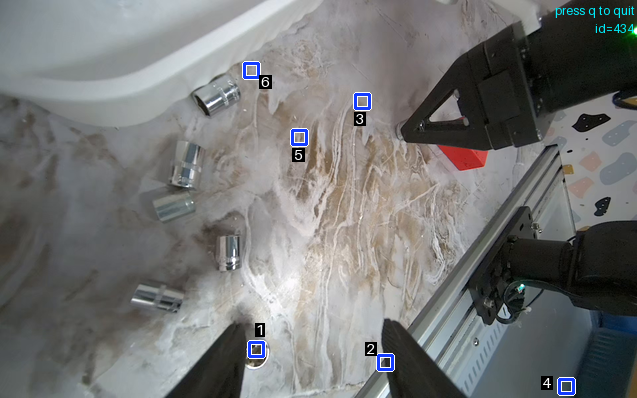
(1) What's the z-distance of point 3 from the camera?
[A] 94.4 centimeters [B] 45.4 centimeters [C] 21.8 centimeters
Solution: C
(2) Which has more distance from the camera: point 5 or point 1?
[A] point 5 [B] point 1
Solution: A
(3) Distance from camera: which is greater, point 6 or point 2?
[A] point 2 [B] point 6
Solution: B
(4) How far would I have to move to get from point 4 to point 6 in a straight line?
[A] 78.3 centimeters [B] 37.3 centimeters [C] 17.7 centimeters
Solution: A
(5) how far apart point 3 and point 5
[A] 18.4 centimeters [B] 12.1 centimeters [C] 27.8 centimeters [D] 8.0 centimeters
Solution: D
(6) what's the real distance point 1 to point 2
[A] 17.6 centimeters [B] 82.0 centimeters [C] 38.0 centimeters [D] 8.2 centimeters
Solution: D
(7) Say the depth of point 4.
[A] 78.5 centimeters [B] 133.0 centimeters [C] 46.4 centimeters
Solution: C
